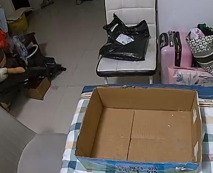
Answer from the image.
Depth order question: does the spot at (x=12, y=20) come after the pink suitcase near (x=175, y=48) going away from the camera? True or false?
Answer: True
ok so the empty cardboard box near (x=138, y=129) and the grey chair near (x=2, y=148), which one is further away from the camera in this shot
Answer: The grey chair
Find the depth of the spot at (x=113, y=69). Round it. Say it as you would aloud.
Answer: One hundred thirty-four centimetres
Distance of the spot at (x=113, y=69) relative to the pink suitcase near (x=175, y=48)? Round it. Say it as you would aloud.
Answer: Forty-six centimetres
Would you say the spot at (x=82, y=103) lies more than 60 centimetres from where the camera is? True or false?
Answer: True
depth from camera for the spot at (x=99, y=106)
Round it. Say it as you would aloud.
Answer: Sixty-seven centimetres
